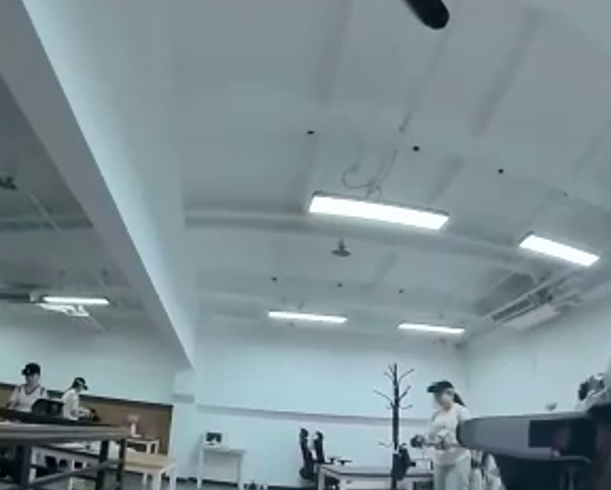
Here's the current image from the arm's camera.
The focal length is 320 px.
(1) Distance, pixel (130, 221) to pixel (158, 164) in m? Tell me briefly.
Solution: Looks like 0.92 m.
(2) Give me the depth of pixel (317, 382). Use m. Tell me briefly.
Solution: I'd estimate 5.30 m.
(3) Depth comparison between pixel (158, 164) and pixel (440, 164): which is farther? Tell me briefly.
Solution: Farther: pixel (440, 164)
